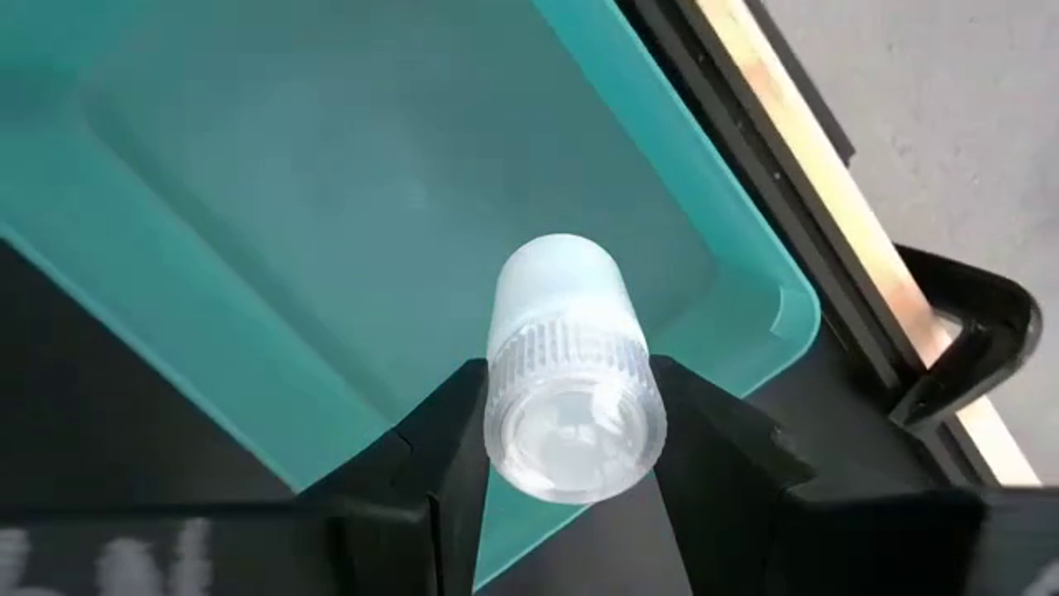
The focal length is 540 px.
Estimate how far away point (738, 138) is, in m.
0.226
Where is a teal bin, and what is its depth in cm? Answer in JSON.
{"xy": [288, 164], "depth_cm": 23.0}
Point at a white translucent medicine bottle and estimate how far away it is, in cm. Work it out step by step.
Position in the image: (575, 413)
Edge pixels: (490, 369), (649, 369)
Apparent size = 649 - 490 = 159 px
Physical size ≈ 2.8 cm
Depth = focal length · physical size / apparent size = 540 · 2.8 / 159 = 9.5 cm
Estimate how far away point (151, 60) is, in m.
0.216
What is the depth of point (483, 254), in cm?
24.5
